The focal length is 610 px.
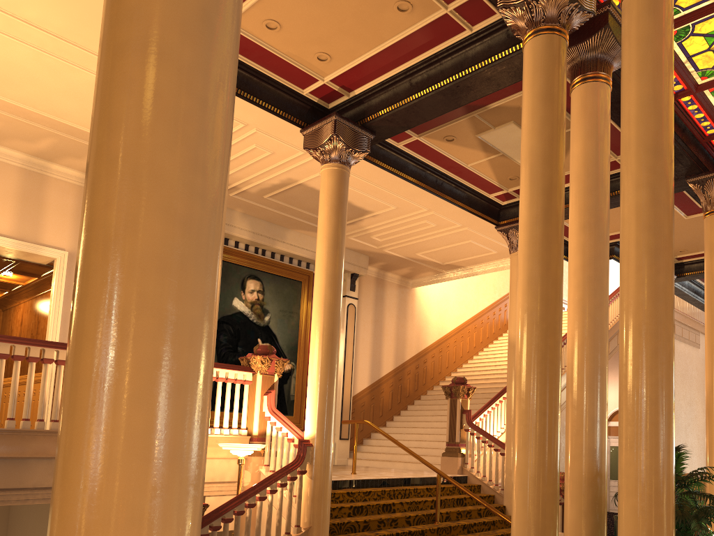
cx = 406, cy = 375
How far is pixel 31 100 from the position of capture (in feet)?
25.7

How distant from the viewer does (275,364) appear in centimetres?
795

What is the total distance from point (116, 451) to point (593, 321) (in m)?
4.45

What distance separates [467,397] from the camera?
11.1m

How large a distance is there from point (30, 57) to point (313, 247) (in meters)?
6.39

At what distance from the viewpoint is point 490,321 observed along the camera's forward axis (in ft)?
61.2

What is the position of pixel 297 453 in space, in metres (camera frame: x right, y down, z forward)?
(-1.20, 0.88, 6.85)

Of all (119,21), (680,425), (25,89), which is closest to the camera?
(119,21)

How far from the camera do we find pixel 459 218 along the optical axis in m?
11.5

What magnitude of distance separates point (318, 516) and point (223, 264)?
6563mm

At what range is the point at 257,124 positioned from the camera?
827 centimetres

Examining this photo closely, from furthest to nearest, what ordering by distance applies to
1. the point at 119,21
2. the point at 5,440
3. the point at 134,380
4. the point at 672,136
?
the point at 5,440, the point at 672,136, the point at 119,21, the point at 134,380

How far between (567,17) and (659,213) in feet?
6.54

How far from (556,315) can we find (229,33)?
134 inches

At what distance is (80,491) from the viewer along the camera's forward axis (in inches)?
54.1

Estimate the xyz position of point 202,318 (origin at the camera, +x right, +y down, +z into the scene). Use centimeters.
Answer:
(-51, -15, 153)

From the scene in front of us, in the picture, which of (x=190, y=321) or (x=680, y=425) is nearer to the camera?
(x=190, y=321)

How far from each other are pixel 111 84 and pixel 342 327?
12.3 metres

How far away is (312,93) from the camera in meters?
7.29

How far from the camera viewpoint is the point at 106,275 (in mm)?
1426

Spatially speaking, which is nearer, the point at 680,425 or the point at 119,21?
the point at 119,21

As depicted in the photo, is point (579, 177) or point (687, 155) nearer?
point (579, 177)

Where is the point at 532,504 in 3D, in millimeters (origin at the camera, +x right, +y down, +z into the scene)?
(942, 931, 4410)
